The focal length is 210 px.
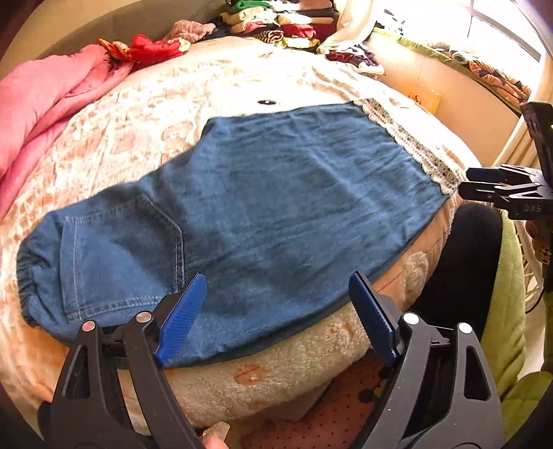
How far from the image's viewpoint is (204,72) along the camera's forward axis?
0.434 meters

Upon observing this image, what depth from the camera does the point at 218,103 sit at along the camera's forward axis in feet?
1.016

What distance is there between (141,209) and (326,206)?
0.166 meters

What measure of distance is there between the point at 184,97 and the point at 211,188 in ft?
0.909

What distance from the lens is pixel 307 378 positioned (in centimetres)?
14.4

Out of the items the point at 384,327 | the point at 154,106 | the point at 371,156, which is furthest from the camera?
the point at 154,106

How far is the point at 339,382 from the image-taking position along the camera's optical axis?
29.0cm

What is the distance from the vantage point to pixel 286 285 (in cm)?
14.9

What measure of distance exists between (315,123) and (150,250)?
0.236m

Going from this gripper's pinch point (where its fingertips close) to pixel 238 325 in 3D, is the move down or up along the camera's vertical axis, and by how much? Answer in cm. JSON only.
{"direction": "down", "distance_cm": 3.8}

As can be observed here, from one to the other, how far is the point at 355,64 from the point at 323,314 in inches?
65.08

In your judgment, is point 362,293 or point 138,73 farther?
point 138,73

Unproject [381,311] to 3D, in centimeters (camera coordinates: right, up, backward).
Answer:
(4.3, -3.7, -7.4)

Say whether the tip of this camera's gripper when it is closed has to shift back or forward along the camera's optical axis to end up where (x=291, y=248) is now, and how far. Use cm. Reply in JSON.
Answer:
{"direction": "forward", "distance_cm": 3.4}

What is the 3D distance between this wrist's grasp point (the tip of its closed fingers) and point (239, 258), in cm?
3.8

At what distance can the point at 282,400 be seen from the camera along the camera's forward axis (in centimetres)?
14.4

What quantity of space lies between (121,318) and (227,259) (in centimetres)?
9.4

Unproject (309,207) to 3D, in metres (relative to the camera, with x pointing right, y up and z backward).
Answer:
(0.030, 0.011, -0.184)

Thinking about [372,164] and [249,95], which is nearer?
[372,164]

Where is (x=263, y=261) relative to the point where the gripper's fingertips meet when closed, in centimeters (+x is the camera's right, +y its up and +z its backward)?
(-0.9, 0.4, -2.8)

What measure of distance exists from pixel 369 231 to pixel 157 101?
1.389ft

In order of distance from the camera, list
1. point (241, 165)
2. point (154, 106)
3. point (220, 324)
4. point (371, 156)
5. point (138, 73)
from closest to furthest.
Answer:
point (220, 324) < point (241, 165) < point (371, 156) < point (154, 106) < point (138, 73)

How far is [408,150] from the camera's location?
244 mm

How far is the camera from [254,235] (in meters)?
0.168

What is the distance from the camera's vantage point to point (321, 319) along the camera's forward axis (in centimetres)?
15.1

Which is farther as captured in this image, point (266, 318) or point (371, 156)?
point (371, 156)

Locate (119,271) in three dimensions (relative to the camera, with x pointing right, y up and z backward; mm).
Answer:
(-118, -39, -125)
